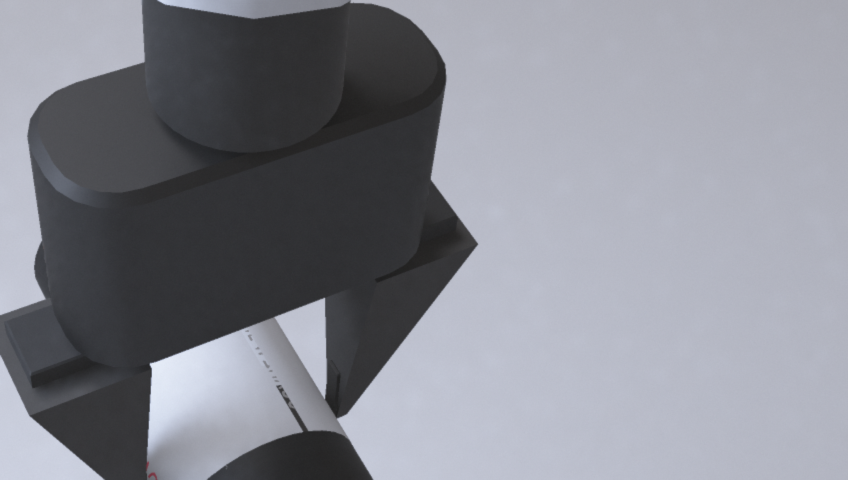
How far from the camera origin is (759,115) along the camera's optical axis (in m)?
1.22

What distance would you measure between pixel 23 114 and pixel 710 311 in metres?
0.58

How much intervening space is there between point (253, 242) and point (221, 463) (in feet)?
0.31

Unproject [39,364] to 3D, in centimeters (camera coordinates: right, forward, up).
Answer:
(-8.8, 34.2, -2.9)

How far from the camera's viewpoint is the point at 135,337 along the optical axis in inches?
13.10

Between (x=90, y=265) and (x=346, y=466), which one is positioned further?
(x=346, y=466)

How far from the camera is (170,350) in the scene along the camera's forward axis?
1.123 ft

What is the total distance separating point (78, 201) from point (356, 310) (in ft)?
0.37

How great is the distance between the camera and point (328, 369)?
42.9 cm

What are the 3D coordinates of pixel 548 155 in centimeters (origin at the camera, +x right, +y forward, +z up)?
(9.6, 115.3, 6.5)

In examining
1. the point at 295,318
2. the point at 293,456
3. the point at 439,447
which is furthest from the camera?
the point at 295,318

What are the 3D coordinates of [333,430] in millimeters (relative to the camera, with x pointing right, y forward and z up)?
(-25, 416, -53)

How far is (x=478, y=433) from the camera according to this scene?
33.88 inches

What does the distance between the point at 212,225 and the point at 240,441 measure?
4.03 inches

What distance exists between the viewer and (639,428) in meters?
0.87

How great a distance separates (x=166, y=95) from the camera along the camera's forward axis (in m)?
0.30

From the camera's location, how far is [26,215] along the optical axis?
3.498ft

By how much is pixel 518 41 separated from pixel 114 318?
1042 mm

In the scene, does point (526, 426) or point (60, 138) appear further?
point (526, 426)

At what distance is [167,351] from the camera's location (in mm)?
342

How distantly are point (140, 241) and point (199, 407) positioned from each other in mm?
110

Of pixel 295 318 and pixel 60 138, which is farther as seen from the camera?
pixel 295 318

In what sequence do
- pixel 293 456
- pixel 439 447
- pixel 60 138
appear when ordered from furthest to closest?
pixel 439 447 → pixel 293 456 → pixel 60 138
